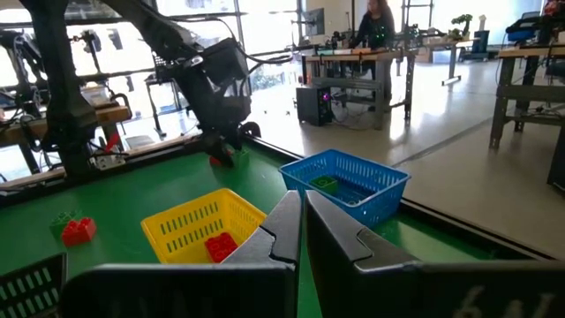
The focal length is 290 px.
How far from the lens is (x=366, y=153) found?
264.7cm

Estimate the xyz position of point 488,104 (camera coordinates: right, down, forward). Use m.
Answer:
(2.603, -0.684, 3.602)

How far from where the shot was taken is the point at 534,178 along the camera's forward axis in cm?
192.9

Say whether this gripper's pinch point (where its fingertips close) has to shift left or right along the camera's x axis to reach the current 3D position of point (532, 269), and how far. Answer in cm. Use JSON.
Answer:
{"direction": "right", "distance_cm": 2.1}

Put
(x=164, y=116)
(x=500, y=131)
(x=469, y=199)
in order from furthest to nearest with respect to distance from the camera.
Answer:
(x=164, y=116) > (x=500, y=131) > (x=469, y=199)

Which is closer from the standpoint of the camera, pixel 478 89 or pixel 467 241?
pixel 467 241

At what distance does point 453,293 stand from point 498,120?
3.01m

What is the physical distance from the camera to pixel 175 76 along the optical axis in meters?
0.50

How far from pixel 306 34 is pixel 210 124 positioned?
3.96 m

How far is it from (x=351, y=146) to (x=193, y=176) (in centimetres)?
244.5

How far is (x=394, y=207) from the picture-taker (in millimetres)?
369

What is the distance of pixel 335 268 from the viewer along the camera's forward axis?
6.8 cm

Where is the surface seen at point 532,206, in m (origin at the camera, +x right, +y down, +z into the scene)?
(1.457, 0.273, 1.661)

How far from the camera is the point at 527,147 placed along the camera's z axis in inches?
94.00

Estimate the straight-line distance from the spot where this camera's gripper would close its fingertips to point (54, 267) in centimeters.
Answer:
31.4

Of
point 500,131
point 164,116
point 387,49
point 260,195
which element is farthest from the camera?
point 164,116

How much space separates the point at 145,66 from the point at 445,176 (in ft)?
11.09

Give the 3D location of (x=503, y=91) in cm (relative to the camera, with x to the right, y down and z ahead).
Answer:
(179.1, -54.6, 231.0)

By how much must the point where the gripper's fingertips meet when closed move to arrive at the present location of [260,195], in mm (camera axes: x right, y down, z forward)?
(-44, 41, 364)

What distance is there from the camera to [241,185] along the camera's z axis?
51.6cm

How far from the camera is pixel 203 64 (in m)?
0.49

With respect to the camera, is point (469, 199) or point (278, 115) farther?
point (278, 115)

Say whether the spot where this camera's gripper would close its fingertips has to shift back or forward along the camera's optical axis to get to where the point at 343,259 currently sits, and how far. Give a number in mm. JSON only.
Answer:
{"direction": "back", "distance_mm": 47}

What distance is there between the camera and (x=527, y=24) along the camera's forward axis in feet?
6.48

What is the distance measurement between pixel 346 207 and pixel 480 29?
16.624 feet

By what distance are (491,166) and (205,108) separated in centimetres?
236.6
